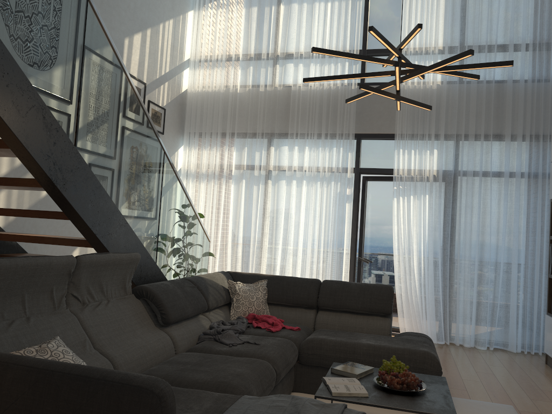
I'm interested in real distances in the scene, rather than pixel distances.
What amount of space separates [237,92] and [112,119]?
11.0 feet

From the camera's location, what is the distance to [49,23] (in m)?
2.53

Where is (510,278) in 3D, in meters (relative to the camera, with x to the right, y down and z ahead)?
(2.63, 0.80, 5.37)

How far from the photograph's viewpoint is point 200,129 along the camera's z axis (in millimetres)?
6462

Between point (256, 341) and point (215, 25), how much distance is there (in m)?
4.68

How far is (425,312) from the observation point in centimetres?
547

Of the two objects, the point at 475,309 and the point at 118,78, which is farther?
the point at 475,309

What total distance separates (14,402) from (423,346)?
270 cm

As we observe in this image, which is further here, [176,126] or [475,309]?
[176,126]

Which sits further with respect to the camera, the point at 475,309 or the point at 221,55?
the point at 221,55

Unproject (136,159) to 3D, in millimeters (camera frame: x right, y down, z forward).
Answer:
(-993, -339, 3394)

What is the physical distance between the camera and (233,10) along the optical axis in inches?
258

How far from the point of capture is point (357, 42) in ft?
19.6

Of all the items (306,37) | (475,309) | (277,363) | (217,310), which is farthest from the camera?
(306,37)

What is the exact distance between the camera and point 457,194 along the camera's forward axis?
18.2ft

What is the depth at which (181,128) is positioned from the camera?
6.58 metres

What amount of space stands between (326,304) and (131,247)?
1.79 meters

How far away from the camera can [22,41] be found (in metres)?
2.36

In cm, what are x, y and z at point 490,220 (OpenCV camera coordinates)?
(244, 16, 542)

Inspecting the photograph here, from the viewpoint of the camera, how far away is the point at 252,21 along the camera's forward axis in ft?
21.1

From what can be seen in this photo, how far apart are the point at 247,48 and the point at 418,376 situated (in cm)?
477

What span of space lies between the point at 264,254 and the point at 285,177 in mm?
1033

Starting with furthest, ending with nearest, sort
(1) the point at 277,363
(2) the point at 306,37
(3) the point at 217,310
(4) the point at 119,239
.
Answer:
(2) the point at 306,37, (3) the point at 217,310, (4) the point at 119,239, (1) the point at 277,363
